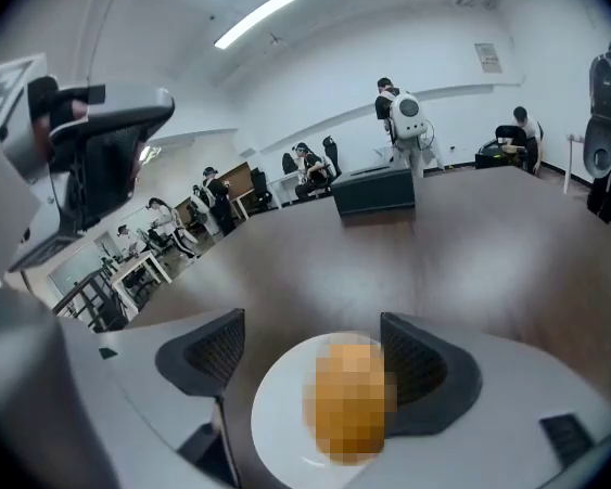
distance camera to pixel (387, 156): 215.3 centimetres
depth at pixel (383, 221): 38.5 centimetres
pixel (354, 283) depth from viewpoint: 27.2 centimetres
